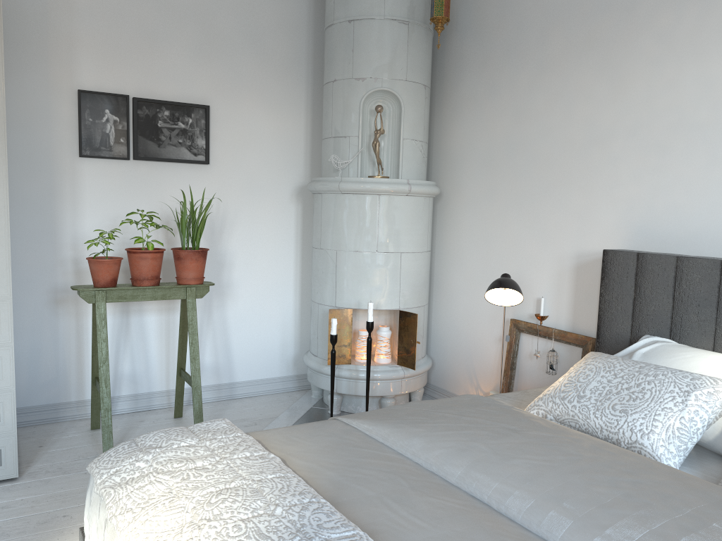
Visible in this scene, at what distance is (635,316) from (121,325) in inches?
103

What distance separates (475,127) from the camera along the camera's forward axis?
11.6ft

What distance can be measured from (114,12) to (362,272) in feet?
6.20

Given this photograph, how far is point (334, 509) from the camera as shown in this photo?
1230 mm

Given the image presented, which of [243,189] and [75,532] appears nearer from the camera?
[75,532]

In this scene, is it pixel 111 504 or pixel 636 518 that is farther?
pixel 111 504

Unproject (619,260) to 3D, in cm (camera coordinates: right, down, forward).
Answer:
(106, -9, 256)

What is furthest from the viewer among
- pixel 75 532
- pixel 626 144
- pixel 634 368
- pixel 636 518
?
pixel 626 144

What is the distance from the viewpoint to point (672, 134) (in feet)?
8.25

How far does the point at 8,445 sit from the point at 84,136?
159cm

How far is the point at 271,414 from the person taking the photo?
11.7 feet

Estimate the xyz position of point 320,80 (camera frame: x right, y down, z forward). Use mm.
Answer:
(-254, -1261, 3911)

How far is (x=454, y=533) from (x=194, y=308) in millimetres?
2204

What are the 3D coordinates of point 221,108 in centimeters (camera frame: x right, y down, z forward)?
(-81, -101, 362)

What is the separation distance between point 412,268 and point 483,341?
1.89 ft

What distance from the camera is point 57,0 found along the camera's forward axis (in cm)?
314

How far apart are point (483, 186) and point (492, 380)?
3.56ft

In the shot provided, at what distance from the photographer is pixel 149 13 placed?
11.0 feet

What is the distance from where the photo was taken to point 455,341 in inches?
148

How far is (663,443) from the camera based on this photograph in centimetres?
164

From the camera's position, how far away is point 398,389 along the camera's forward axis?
3.51 m

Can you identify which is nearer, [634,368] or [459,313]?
[634,368]

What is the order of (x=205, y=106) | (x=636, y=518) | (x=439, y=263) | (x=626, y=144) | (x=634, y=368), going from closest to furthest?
(x=636, y=518)
(x=634, y=368)
(x=626, y=144)
(x=205, y=106)
(x=439, y=263)
